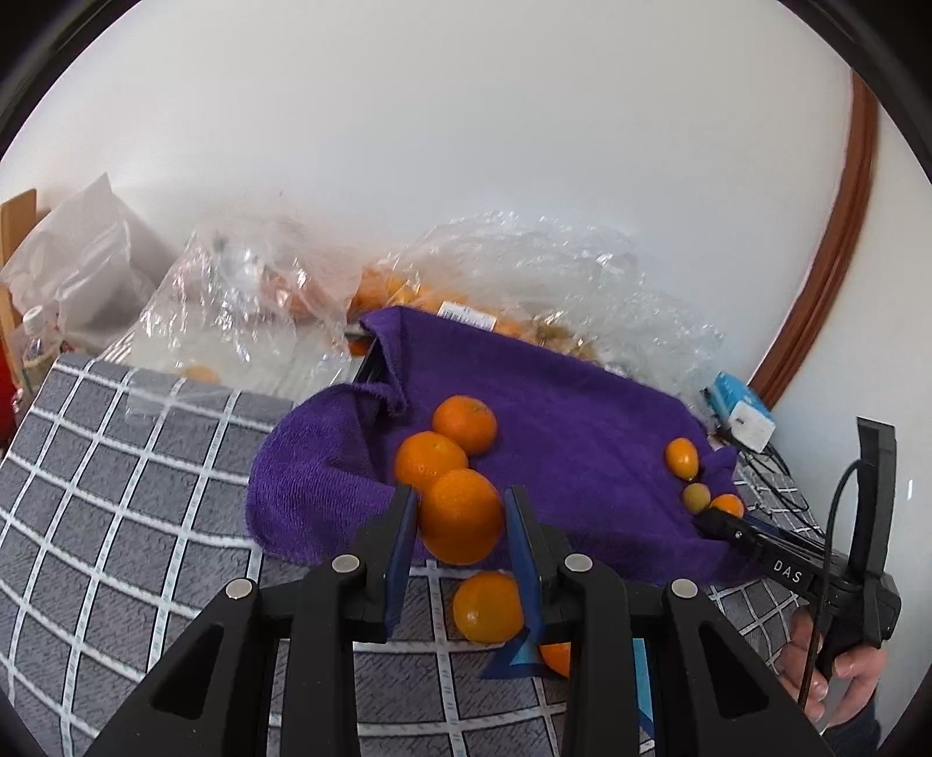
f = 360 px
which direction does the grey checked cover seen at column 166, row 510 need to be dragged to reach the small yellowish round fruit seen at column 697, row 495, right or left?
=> right
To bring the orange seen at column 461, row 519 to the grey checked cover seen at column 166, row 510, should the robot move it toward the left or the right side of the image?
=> left
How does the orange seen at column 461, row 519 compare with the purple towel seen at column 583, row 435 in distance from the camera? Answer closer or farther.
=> closer
